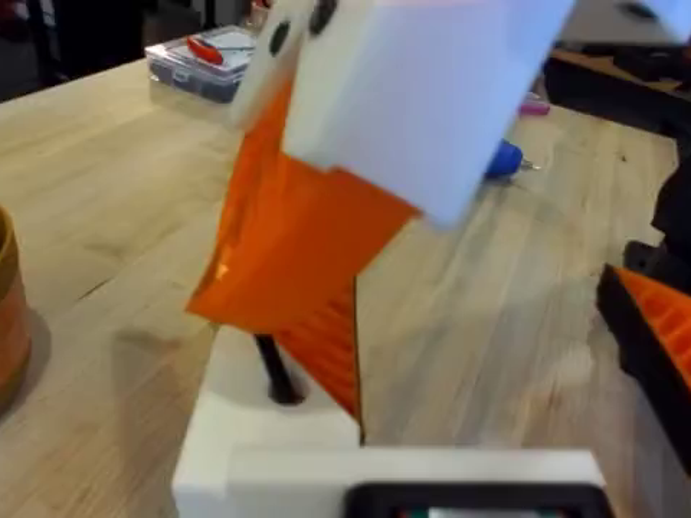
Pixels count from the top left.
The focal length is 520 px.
[INFO] nearest to cam (point (52,156)|point (117,241)): point (117,241)
[INFO] point (556,164) depth estimate: 27 inches
[INFO] point (148,213) depth from viewpoint: 19 inches
[INFO] depth of point (0,51): 116 inches
